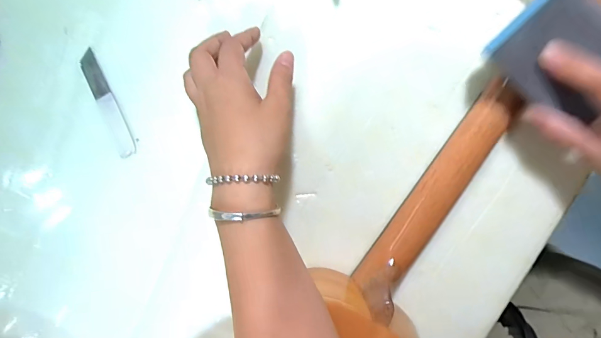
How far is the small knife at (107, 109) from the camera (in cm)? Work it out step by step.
Opposite edges: (84, 53), (130, 155)
True size across the line of sight ≈ 10.6 cm
Apparent size = sqrt((130 - 84)^2 + (155 - 53)^2) = 112 px
Focal length ≈ 360 px
Depth = focal length * true size / apparent size = 360 * 10.6 / 112 = 34.1 cm
